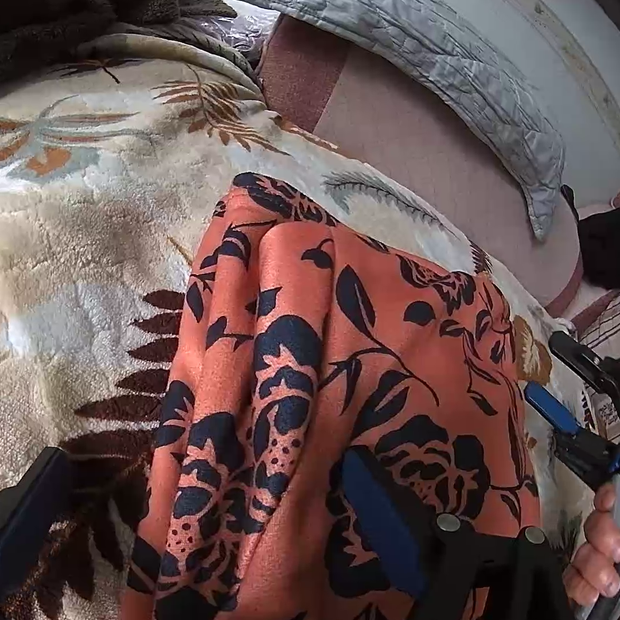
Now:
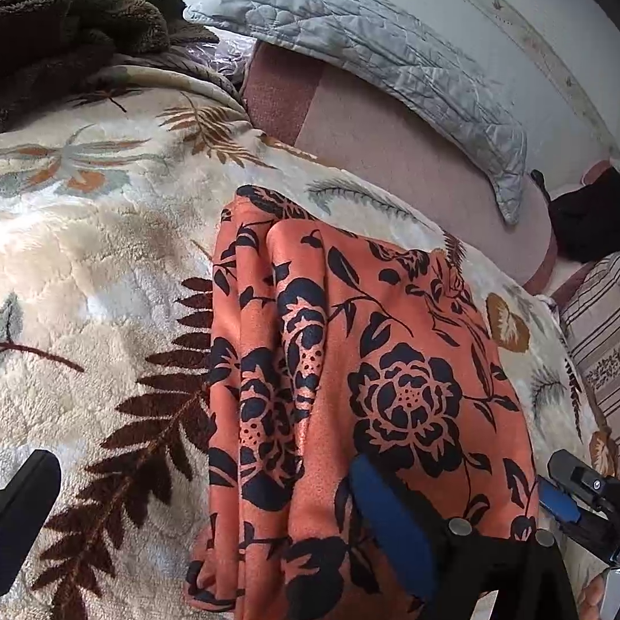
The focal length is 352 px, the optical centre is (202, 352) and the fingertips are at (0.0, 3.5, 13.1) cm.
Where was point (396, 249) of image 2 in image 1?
[434, 269]
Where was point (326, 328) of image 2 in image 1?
[314, 402]
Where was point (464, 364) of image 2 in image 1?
[499, 440]
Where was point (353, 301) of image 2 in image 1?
[359, 357]
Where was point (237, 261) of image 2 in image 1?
[216, 276]
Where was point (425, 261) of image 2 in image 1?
[471, 287]
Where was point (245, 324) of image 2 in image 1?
[206, 373]
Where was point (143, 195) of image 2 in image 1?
[111, 178]
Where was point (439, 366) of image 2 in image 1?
[466, 447]
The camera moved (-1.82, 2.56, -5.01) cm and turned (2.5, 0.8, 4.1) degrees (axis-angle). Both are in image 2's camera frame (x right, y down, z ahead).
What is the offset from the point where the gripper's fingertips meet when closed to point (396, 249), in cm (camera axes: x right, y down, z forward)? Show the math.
In image 1: (434, 269)
Lens distortion: too large to triangulate
Depth by eye ≈ 21.1 cm
Right of the camera ≈ 13.4 cm
Down from the camera ≈ -7.2 cm
Offset = (right, down, depth) − fingertips = (13.4, -7.2, 21.1) − (0.0, 3.5, 13.1) = (13.4, -10.7, 8.0) cm
If I closed now, would that point be between the fingertips? no
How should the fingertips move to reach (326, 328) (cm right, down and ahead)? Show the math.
In image 1: (314, 402)
Lens distortion: small
Without the rotation = (314, 402) rotated by (-2.5, -0.8, -4.1) degrees = (313, 409)
Disparity in y = 409 − 328 = 81 px
Pixels from centre = 409 − 352 = 57 px
Depth = (focal length × move down − pixels from centre × move ahead) / disparity = (352 × 2.56 − 57 × (-5.01)) / 81 = (901.12 − (-285.57)) / 81 = 1186.69 / 81 = 14.7 cm
Right of the camera ≈ 5.4 cm
Down from the camera ≈ -1.0 cm
Offset = (right, down, depth) − fingertips = (5.4, -1.0, 14.7) − (0.0, 3.5, 13.1) = (5.4, -4.5, 1.6) cm
If I closed now, would that point be between the fingertips? no
